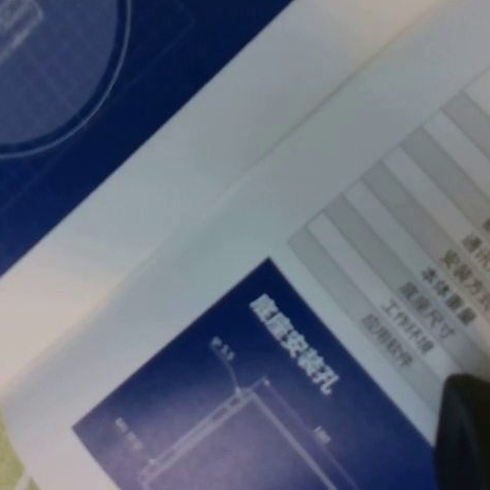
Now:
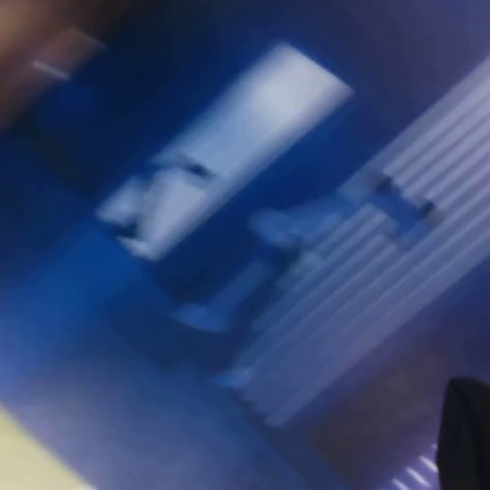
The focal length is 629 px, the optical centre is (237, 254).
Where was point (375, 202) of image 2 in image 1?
out of view
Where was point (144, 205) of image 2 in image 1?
out of view
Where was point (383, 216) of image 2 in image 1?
out of view
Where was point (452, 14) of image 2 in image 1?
out of view
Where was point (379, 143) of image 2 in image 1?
out of view
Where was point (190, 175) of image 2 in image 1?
out of view
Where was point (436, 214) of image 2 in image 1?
out of view
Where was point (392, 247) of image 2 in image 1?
out of view
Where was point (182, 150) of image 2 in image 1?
out of view
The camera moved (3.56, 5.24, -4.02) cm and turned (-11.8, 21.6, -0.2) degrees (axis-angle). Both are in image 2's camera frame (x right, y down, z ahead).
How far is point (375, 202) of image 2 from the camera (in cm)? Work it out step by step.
In image 1: out of view, so can't triangulate
Depth by eye ≈ 19.3 cm
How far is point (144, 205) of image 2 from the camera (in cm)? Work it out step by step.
In image 1: out of view, so can't triangulate
Depth by eye ≈ 18.7 cm
